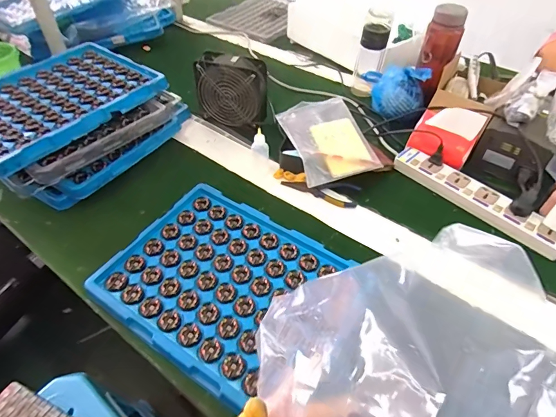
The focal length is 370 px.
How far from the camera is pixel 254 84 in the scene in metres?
0.770

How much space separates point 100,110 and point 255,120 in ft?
1.044

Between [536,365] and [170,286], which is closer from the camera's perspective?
[536,365]

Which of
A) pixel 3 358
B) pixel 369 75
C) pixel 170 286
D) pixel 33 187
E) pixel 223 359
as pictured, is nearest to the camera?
pixel 223 359

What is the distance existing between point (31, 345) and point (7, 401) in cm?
68.9

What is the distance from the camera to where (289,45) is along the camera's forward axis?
3.742ft

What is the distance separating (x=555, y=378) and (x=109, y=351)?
1.258m

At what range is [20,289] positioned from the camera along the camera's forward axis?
3.710ft

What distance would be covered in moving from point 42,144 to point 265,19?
0.910m

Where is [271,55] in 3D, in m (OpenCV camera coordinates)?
(-0.018, -0.460, 1.104)

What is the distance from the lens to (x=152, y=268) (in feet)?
1.927

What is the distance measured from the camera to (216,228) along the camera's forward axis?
646 millimetres

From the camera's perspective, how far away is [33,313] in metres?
1.202

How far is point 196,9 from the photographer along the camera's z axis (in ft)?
5.034

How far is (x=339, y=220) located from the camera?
2.175 feet

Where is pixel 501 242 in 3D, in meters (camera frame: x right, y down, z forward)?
(0.113, 0.017, 0.187)

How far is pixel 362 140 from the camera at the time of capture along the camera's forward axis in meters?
0.699

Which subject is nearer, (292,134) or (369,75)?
(292,134)

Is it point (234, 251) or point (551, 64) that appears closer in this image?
point (234, 251)

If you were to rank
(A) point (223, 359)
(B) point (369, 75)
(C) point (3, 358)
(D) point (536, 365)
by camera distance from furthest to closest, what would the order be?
(C) point (3, 358)
(B) point (369, 75)
(A) point (223, 359)
(D) point (536, 365)

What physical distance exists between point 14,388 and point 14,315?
0.572m

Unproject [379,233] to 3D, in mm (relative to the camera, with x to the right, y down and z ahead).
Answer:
(180, 45, 649)

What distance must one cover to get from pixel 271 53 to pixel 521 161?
29.01 inches
